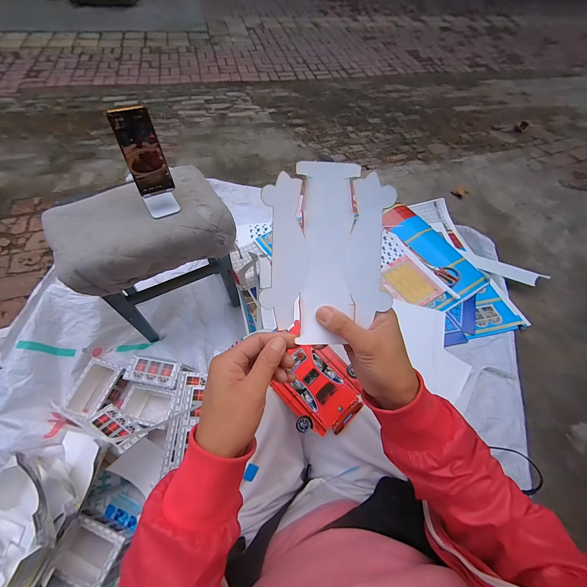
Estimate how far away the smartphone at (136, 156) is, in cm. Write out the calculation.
Edge pixels: (125, 107), (156, 193)
Physical size across the line of sight ~ 19.0 cm
Apparent size = sqrt((156 - 125)**2 + (193 - 107)**2) = 91 px
Focal length ~ 280 px
Depth = focal length * physical size / apparent size = 280 * 19.0 / 91 = 58.5 cm
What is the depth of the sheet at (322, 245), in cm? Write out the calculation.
Edge pixels: (327, 162), (327, 344)
Physical size across the line of sight ~ 18.2 cm
Apparent size = 344 - 162 = 182 px
Depth = focal length * physical size / apparent size = 280 * 18.2 / 182 = 28.0 cm
